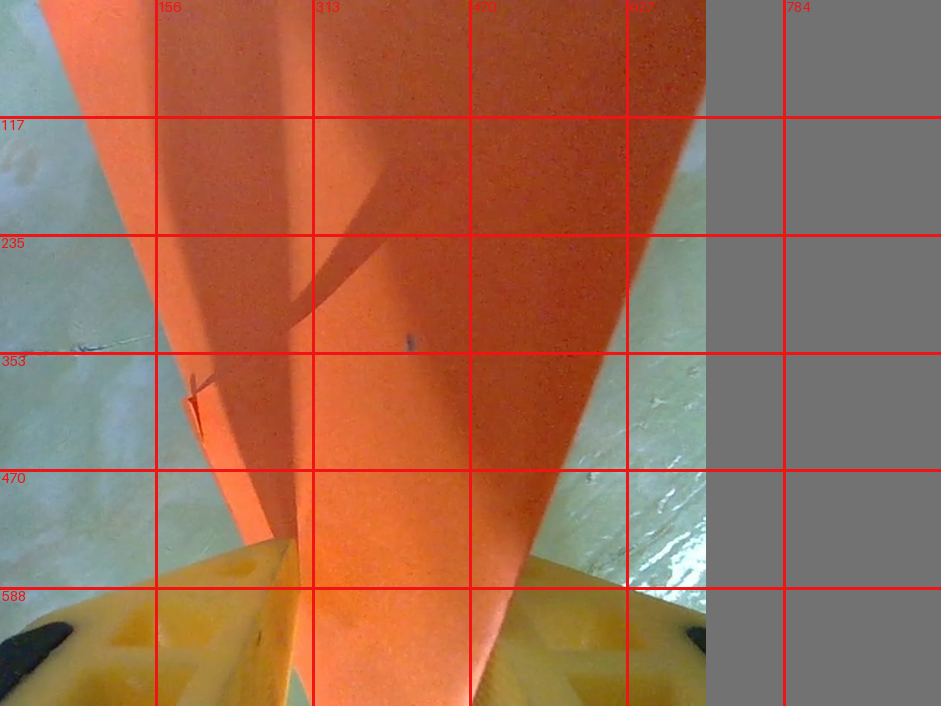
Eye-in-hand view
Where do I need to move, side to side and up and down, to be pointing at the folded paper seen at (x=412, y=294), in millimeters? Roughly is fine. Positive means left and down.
(-6, -34)

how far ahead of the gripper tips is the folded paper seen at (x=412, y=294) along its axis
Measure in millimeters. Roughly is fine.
20

